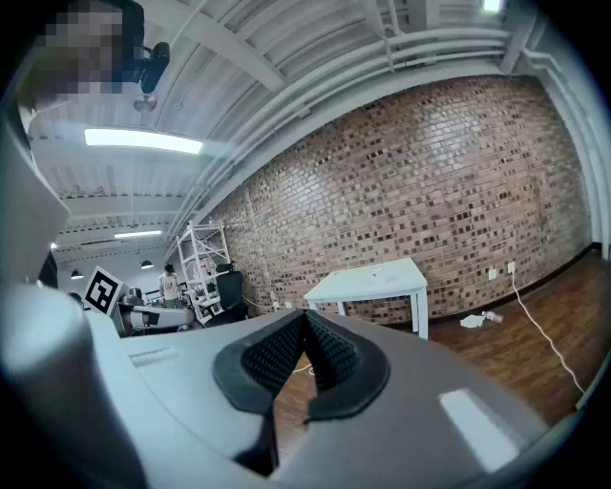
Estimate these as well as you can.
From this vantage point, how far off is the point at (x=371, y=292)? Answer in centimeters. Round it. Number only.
78
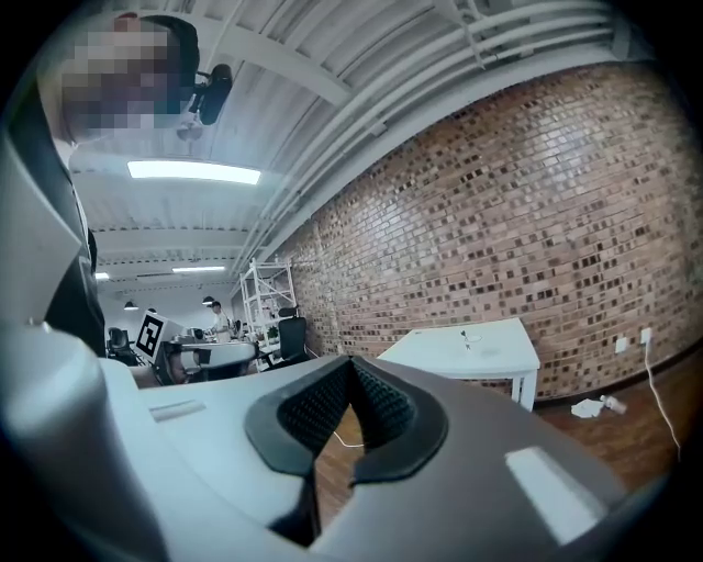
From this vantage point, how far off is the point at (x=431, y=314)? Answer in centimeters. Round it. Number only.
121
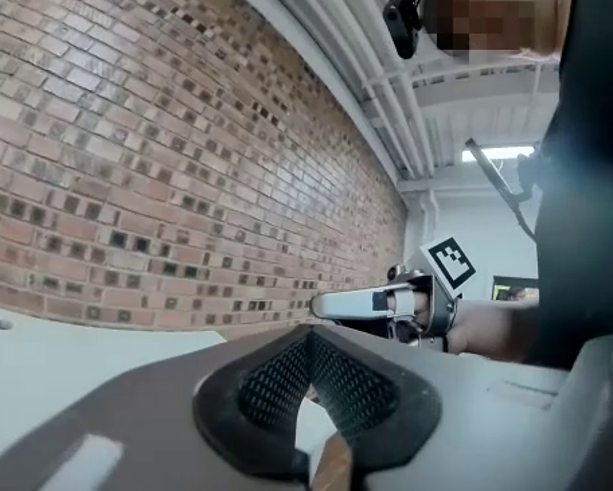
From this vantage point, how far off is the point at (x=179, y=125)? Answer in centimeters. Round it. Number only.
58
